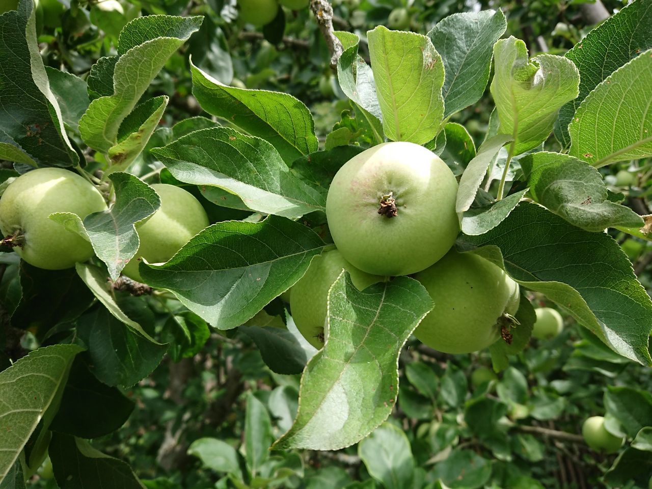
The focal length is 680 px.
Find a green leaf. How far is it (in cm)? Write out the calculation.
Pixel: (237, 268)
Edge pixels: (148, 283), (325, 243)
Apparent size = sqrt((325 - 148)^2 + (283 - 243)^2) = 181 px
True size: about 8.3 cm
Distance from the camera = focal length * true size / apparent size = 680 * 8.3 / 181 = 31.2 cm
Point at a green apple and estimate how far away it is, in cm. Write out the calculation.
Pixel: (392, 209)
Edge pixels: (353, 265), (433, 153)
Apparent size = sqrt((433 - 353)^2 + (265 - 153)^2) = 138 px
True size: about 5.9 cm
Distance from the camera = focal length * true size / apparent size = 680 * 5.9 / 138 = 29.1 cm
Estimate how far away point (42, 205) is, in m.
0.321
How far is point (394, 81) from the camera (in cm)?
30.4
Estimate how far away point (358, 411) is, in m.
0.256
